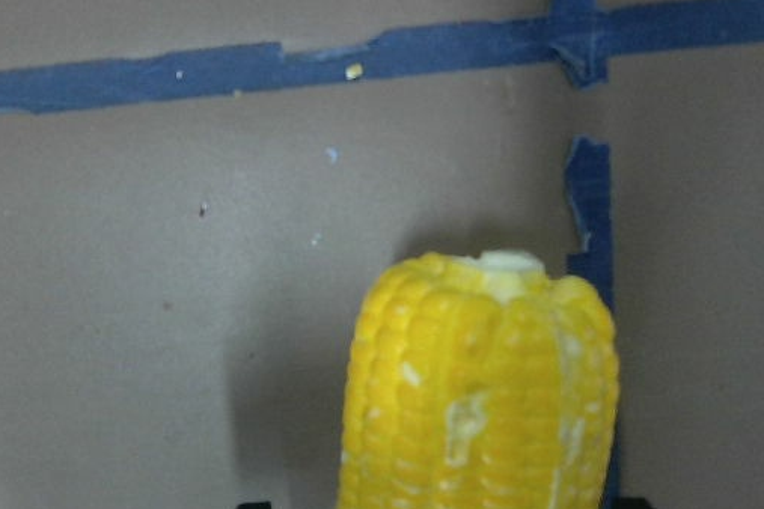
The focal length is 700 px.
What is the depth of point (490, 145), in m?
0.164
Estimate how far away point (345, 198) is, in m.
0.168
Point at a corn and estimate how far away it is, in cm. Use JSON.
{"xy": [478, 411], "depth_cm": 12.6}
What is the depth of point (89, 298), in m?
0.175
